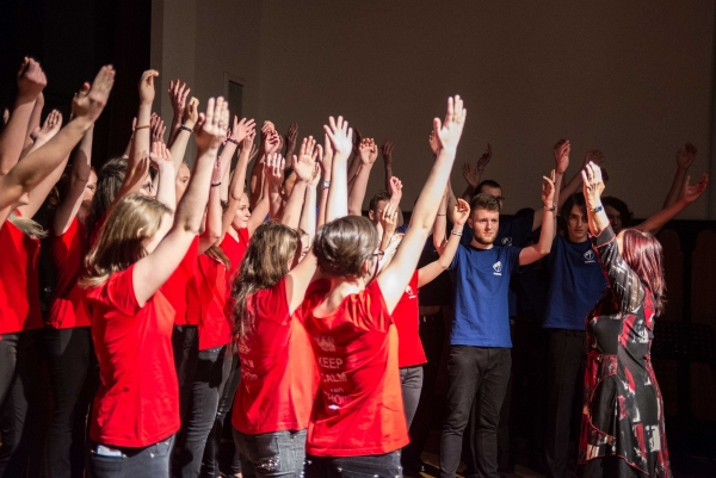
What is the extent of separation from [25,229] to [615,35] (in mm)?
4089

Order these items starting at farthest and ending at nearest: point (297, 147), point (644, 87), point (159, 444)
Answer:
point (297, 147)
point (644, 87)
point (159, 444)

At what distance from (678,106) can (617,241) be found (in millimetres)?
2514

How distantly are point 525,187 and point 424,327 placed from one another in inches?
60.0

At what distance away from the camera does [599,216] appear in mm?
2775

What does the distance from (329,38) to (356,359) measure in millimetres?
4447

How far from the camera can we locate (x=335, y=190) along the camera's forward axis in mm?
2516

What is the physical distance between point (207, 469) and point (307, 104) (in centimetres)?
337

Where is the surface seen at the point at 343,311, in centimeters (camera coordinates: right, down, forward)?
(-4, 20, 208)

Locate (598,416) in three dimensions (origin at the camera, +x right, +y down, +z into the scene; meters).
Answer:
(0.90, 0.67, 2.79)

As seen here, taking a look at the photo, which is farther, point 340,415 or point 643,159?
point 643,159

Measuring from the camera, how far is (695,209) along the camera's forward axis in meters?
4.96

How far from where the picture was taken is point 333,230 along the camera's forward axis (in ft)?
6.90

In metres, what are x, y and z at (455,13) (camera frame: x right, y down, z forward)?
(0.74, -1.71, 5.65)

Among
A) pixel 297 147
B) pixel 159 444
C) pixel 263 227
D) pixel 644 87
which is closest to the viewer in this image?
pixel 159 444

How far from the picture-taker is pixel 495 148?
551 cm

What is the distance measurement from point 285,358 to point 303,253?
0.51m

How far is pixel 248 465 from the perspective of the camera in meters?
2.80

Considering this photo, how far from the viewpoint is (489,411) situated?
145 inches

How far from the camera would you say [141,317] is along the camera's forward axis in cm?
204

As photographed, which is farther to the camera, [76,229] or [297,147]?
[297,147]

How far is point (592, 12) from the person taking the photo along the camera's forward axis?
521 centimetres

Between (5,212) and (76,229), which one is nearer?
(5,212)
